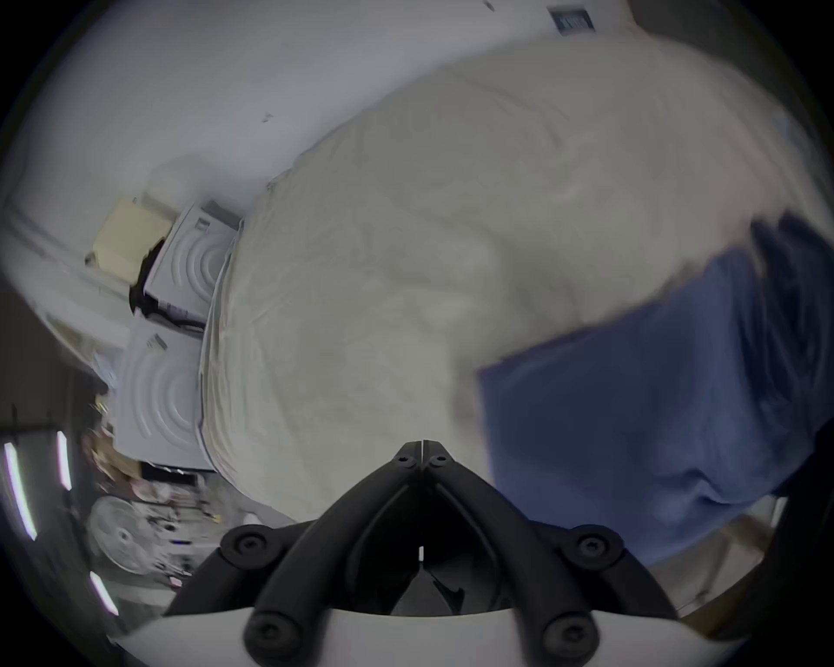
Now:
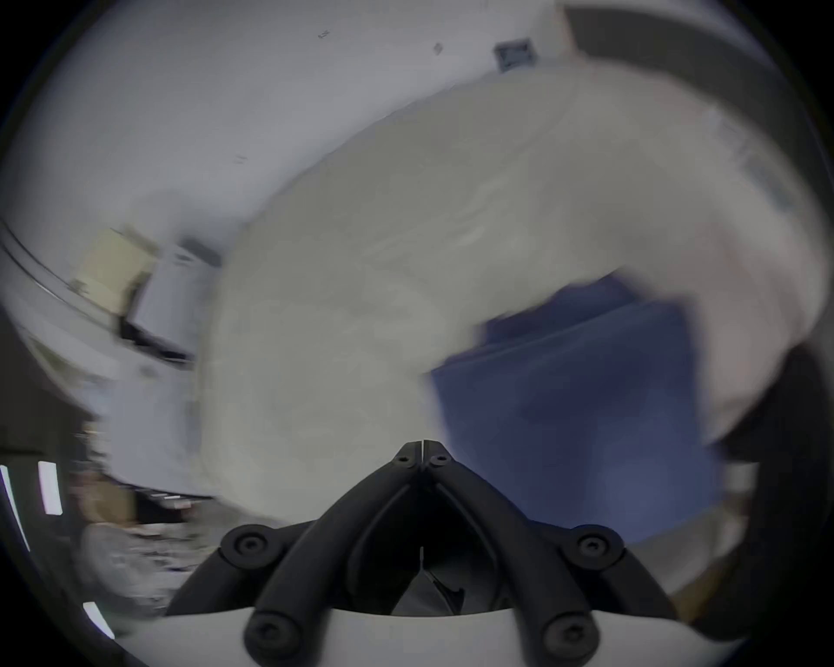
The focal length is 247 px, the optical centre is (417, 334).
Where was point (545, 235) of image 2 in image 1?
[602, 194]
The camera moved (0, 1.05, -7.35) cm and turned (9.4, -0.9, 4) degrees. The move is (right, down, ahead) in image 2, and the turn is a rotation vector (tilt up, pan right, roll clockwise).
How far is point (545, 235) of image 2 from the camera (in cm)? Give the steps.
Match in image 1: (602, 194)
Lens distortion: too large to triangulate
Depth by eye ≈ 21.1 cm
